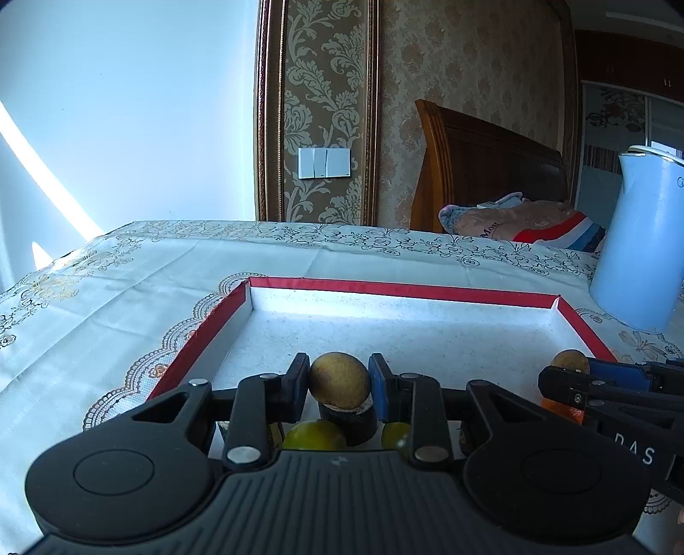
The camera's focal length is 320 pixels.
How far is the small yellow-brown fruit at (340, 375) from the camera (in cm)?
14.5
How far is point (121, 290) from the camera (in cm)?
33.1
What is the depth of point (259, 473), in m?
0.053
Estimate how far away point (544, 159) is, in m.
1.698
